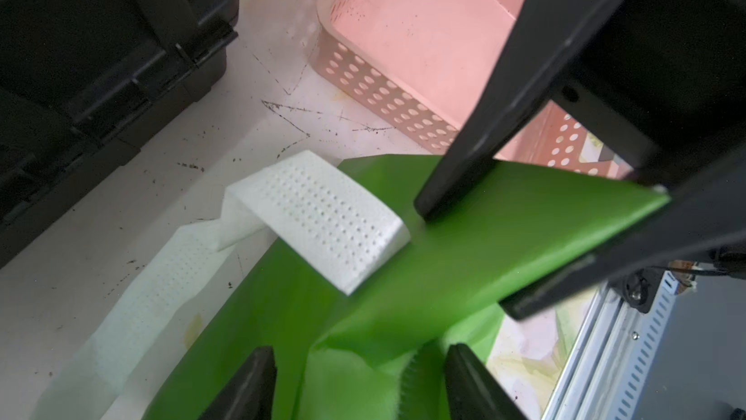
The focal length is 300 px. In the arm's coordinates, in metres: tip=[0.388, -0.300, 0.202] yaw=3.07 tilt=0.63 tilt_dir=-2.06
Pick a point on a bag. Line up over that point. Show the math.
Bag: pixel (361, 347)
Spot straight below the gripper: (360, 363)
Gap right in the picture ≈ -0.004 m
Gap up in the picture ≈ 0.010 m
Picture right, in the arm's axes = (cos(yaw), sin(yaw)) = (cos(3.07), sin(3.07)) = (-0.997, 0.072)
Picture up, in the arm's axes = (-sin(yaw), cos(yaw)) = (-0.072, -0.997)
Move = gap right * picture right + gap up * picture up = -0.004 * (-0.997, 0.072) + 0.010 * (-0.072, -0.997) = (0.003, -0.010) m
Goal = tip + move = (0.388, -0.300) + (0.003, -0.010) = (0.391, -0.310) m
Distance to move = sqrt(0.003^2 + (-0.010)^2) = 0.010 m
Already lined up (within 0.02 m)? 0.010 < 0.02, so yes
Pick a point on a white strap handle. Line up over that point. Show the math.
White strap handle: pixel (330, 219)
Spot straight below the gripper: (360, 363)
Gap right in the picture ≈ -0.012 m
Gap up in the picture ≈ 0.042 m
Picture right, in the arm's axes = (cos(yaw), sin(yaw)) = (cos(3.07), sin(3.07)) = (-0.997, 0.072)
Picture up, in the arm's axes = (-sin(yaw), cos(yaw)) = (-0.072, -0.997)
Move = gap right * picture right + gap up * picture up = -0.012 * (-0.997, 0.072) + 0.042 * (-0.072, -0.997) = (0.009, -0.043) m
Goal = tip + move = (0.388, -0.300) + (0.009, -0.043) = (0.397, -0.343) m
Distance to move = sqrt(0.009^2 + (-0.043)^2) = 0.044 m
Already lined up (within 0.02 m)? 0.044 >= 0.02, so no
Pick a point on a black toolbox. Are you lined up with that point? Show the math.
Black toolbox: pixel (83, 21)
Spot straight below the gripper: (360, 363)
Gap right in the picture ≈ -0.096 m
Gap up in the picture ≈ 0.111 m
Picture right, in the arm's axes = (cos(yaw), sin(yaw)) = (cos(3.07), sin(3.07)) = (-0.997, 0.072)
Picture up, in the arm's axes = (-sin(yaw), cos(yaw)) = (-0.072, -0.997)
Move = gap right * picture right + gap up * picture up = -0.096 * (-0.997, 0.072) + 0.111 * (-0.072, -0.997) = (0.088, -0.118) m
Goal = tip + move = (0.388, -0.300) + (0.088, -0.118) = (0.476, -0.418) m
Distance to move = sqrt(0.088^2 + (-0.118)^2) = 0.147 m
Lined up (within 0.02 m)? 0.147 >= 0.02, so no
